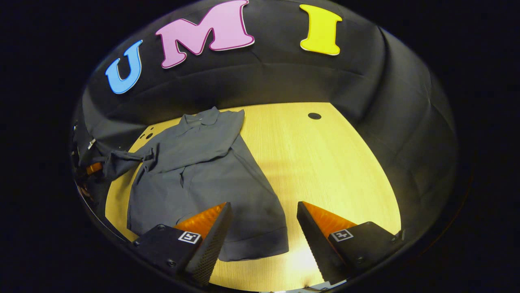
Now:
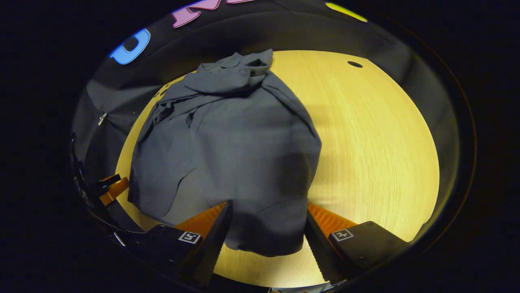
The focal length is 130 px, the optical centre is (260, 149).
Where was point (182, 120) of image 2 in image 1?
[175, 179]
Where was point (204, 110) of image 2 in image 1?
[191, 171]
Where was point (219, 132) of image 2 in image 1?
[203, 190]
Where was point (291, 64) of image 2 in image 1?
[258, 124]
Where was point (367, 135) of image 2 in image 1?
[309, 188]
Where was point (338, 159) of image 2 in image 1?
[284, 208]
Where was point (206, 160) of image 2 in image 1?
[196, 209]
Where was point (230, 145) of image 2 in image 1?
[212, 200]
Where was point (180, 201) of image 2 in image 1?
hidden
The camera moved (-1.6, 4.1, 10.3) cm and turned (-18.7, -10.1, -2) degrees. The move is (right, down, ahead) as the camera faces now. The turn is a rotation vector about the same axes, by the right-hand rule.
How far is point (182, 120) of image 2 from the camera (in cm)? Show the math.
Same point in image 1: (175, 179)
Lens distortion: too large to triangulate
Depth ~ 23.3 cm
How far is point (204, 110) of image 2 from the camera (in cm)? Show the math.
Same point in image 1: (191, 171)
Lens distortion: too large to triangulate
Depth ~ 24.1 cm
